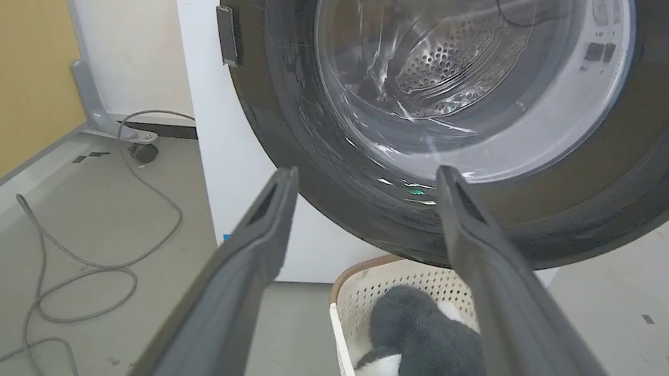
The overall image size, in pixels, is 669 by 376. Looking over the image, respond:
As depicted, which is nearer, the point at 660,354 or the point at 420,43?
the point at 420,43

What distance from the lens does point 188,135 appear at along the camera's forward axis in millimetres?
1113

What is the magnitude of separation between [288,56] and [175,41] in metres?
0.701

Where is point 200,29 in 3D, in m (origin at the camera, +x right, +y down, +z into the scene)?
(-0.153, -0.181, 0.401)

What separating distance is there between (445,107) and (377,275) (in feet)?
0.922

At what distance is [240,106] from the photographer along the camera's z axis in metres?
0.458

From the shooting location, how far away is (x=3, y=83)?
76.6 centimetres

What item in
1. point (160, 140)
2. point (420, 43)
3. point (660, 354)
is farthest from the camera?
point (160, 140)

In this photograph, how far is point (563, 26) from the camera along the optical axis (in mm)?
375

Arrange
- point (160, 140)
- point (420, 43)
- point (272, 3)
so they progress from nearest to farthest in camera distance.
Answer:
point (272, 3), point (420, 43), point (160, 140)

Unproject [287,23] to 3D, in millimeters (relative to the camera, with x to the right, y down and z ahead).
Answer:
(-52, -179, 375)

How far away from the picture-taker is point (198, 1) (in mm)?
383

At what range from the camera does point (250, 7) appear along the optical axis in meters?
0.359

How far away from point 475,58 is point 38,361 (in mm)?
789

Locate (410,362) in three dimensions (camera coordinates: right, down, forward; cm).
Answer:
(10.3, 23.5, 48.1)

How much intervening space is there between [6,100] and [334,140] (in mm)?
788

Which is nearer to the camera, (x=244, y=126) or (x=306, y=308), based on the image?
(x=244, y=126)

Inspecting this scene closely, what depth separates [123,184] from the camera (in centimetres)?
94.0

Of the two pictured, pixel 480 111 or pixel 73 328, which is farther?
pixel 73 328

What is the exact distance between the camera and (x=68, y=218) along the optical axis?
837mm

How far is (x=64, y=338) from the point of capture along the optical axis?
0.615 m

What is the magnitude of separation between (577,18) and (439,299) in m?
0.479

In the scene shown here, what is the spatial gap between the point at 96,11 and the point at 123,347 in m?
0.820
